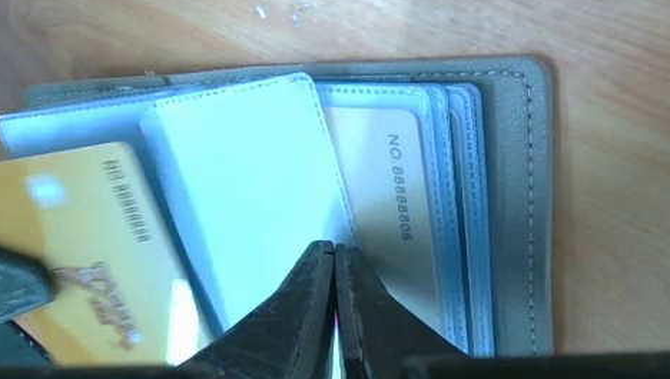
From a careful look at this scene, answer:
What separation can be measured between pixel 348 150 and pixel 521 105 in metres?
0.041

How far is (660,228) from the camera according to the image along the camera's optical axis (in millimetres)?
115

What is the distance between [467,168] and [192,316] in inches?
3.86

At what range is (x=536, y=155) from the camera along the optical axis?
0.121 metres

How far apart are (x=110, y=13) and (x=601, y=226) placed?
0.149 m

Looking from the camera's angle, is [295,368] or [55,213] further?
[55,213]

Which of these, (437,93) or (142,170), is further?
(142,170)

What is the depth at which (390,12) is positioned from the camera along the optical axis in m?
0.131

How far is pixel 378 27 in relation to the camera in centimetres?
13.4

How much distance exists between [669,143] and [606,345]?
0.153 ft

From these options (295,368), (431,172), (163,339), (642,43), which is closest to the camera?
(295,368)

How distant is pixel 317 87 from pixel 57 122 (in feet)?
0.266

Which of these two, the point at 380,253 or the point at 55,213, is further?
the point at 55,213

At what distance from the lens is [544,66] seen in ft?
0.381

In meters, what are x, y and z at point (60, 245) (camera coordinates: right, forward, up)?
(-0.076, 0.172, -0.016)

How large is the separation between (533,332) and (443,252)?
2.7 cm

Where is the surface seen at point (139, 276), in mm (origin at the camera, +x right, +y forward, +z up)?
(-55, 175, -25)

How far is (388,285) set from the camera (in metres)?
0.110

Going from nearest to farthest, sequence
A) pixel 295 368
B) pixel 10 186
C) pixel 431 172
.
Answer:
pixel 295 368
pixel 431 172
pixel 10 186

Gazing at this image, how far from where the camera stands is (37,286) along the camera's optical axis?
0.172m

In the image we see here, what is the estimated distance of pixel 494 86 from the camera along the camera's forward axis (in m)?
0.121

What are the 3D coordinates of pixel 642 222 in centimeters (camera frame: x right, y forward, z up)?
(5.9, 11.6, -0.6)

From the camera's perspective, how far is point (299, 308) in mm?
98
